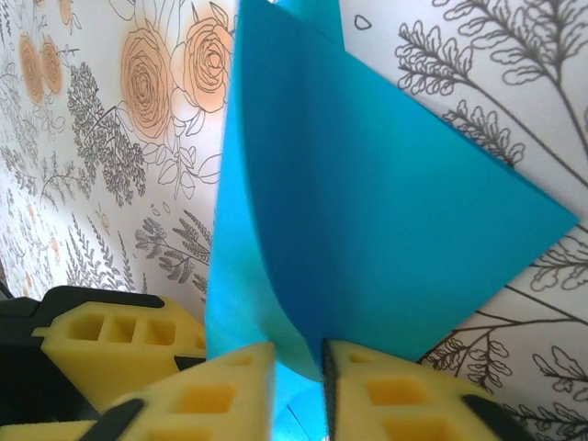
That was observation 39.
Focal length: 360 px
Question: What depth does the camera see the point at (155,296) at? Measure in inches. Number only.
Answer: 5.3

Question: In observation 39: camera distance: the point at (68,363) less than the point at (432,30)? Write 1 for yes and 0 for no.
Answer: 0

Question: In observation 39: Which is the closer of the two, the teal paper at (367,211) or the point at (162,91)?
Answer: teal paper at (367,211)

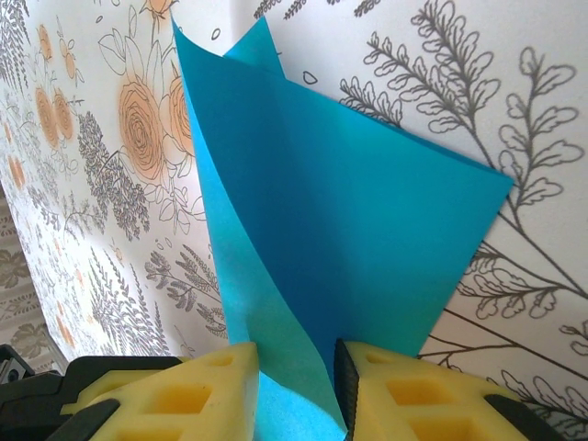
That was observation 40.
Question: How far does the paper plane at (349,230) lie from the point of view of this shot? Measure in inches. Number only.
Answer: 3.0

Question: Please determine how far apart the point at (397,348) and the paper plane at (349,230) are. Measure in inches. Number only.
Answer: 1.1

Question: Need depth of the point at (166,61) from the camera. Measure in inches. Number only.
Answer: 4.6

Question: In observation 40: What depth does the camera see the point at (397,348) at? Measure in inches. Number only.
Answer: 3.1

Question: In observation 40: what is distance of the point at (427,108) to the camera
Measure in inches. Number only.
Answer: 2.5

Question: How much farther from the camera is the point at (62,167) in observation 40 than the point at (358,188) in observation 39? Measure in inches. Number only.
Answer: 6.8

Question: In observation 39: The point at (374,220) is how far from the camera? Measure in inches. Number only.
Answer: 2.9

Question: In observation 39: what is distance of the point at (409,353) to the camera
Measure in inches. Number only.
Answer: 3.1

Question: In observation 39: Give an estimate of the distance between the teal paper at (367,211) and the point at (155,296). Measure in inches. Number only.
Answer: 3.8

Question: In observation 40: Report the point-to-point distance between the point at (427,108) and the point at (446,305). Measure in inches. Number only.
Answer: 1.5

